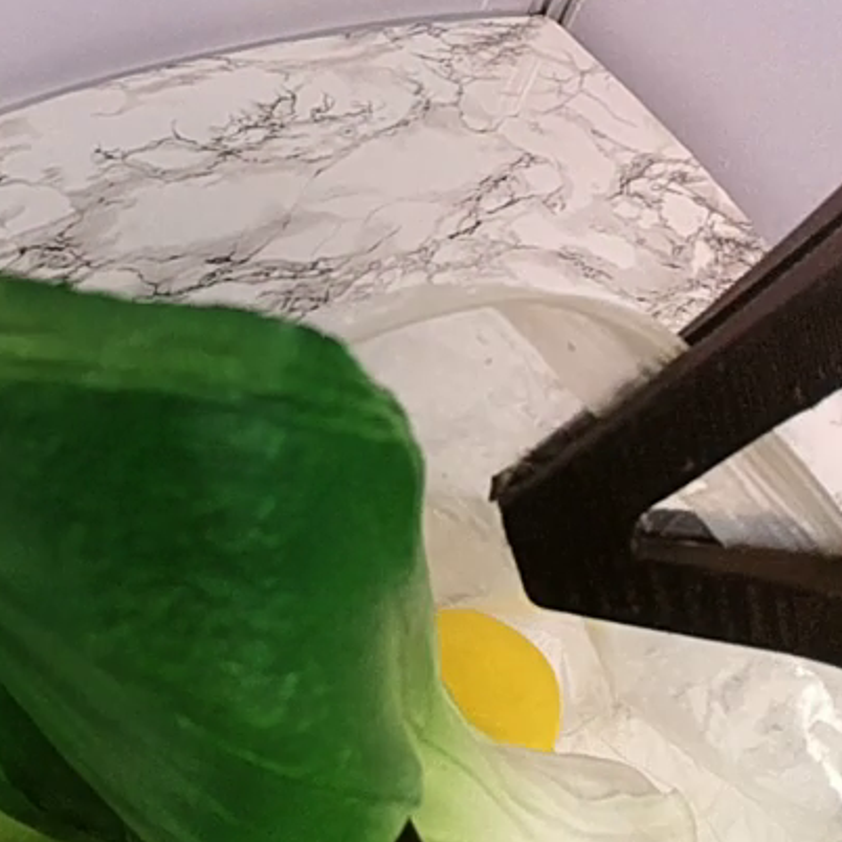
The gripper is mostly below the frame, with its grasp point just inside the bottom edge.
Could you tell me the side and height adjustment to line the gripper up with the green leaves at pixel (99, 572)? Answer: 0.9 inches to the left; 1.9 inches up
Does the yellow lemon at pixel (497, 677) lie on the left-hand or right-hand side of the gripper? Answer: right
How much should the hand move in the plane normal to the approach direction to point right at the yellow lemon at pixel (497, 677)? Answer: 2.7 inches to the right; 3.9 inches down
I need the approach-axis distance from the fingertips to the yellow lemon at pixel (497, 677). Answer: approximately 5.5 inches
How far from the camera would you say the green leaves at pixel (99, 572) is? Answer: approximately 2.6 inches
